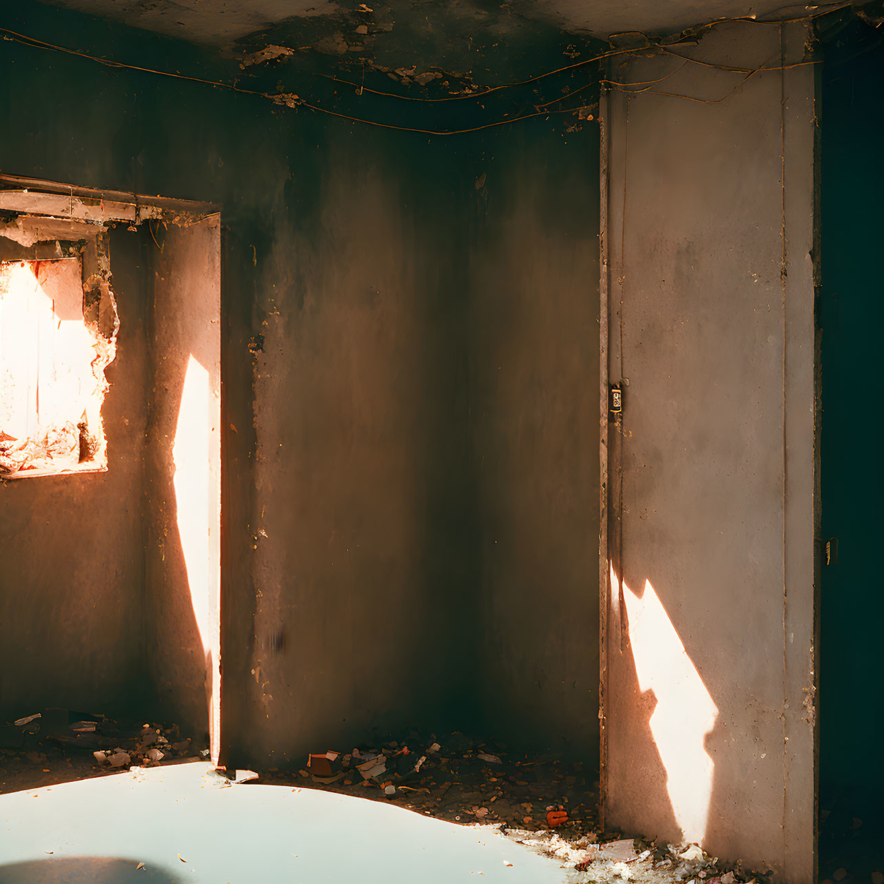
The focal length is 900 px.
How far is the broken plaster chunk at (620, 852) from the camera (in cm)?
335.0
